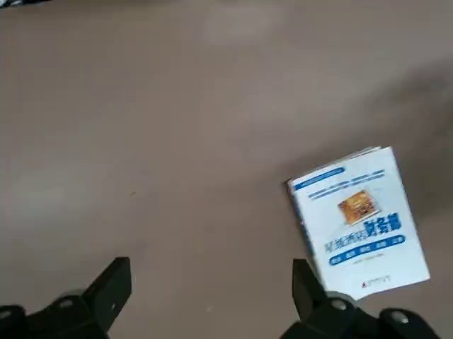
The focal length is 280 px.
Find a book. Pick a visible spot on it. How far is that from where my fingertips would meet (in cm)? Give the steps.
Where the fingertips would meet: pixel (213, 262), depth ≈ 15.6 cm
Book: pixel (351, 204), depth ≈ 44.2 cm
Ahead = object depth - fingertip depth = 44.2 - 15.6 = 28.6 cm
Right of the fingertips ≈ 20.8 cm
Down from the fingertips ≈ 0.0 cm
Total distance = √(ahead² + right² + down²) = √(28.6² + 20.8² + 0.0²) = 35.4 cm
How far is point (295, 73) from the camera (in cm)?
45.5
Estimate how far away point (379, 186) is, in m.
0.441
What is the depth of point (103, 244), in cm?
41.4
